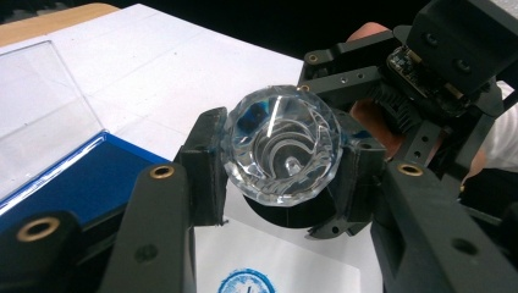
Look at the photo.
1. Which of the round stamp @ (254, 278) or the faceted crystal-knobbed stamp @ (281, 147) could the wrist camera touch with a shorter straight move?
a: the round stamp b: the faceted crystal-knobbed stamp
b
2. Towing the faceted crystal-knobbed stamp @ (281, 147) and the round stamp @ (254, 278) away from the lens together, is the round stamp @ (254, 278) the trailing one?
a: no b: yes
a
